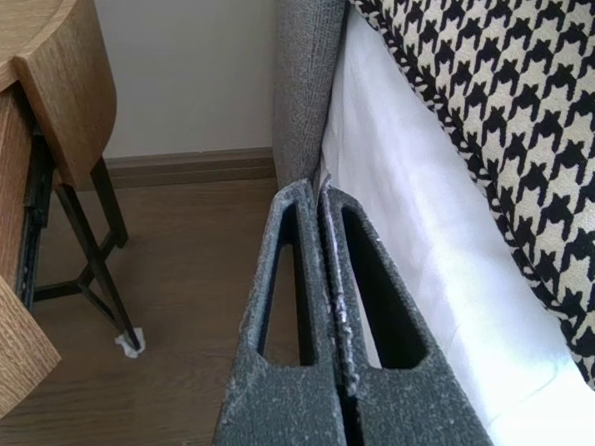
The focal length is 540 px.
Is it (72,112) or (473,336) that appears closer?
(473,336)

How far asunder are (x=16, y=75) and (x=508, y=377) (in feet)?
1.218

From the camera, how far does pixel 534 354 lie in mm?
242

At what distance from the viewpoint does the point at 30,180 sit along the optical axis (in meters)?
0.405

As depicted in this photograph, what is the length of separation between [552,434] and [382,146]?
185 millimetres

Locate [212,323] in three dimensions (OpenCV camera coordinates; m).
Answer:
(-0.137, 0.159, 0.849)

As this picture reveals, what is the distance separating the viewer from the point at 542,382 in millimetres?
241

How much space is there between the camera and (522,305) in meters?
0.249

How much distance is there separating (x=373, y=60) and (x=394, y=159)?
0.275ft

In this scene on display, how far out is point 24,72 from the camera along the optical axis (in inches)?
14.50

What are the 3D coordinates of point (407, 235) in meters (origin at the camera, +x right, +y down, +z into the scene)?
(0.063, 0.007, 0.313)

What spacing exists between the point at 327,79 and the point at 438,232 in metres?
0.232

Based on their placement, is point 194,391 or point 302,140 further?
point 194,391

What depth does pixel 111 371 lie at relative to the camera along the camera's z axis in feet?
2.610

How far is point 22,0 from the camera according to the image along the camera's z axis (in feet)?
1.351

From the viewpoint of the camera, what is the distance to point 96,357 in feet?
2.653

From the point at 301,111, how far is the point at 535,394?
34.4cm

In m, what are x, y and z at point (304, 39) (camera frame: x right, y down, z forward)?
(0.005, -0.153, 0.445)

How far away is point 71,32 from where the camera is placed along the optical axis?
1.294ft

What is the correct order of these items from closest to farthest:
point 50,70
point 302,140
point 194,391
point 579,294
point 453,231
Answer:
point 579,294 < point 453,231 < point 50,70 < point 302,140 < point 194,391

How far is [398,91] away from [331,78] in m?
0.151

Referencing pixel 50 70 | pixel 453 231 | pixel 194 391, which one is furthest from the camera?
pixel 194 391

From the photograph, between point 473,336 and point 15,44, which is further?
point 15,44
